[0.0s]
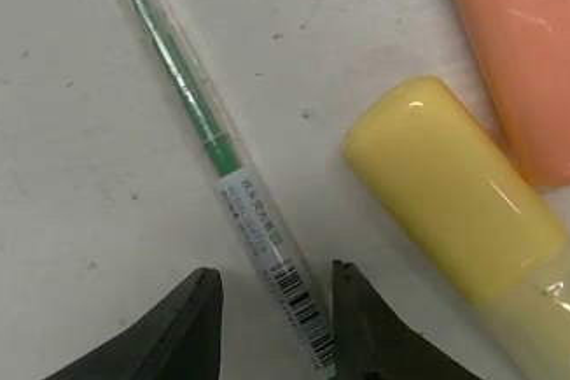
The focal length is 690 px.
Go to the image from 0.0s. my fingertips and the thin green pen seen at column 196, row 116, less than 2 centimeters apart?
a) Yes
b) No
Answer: b
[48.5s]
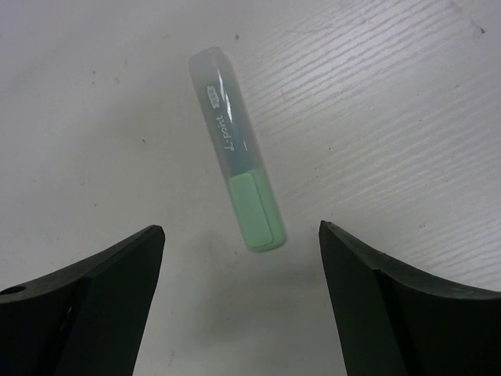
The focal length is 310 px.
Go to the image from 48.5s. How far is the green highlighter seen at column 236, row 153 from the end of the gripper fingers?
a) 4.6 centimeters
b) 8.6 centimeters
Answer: a
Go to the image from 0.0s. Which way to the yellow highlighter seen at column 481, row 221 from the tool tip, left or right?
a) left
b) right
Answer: b
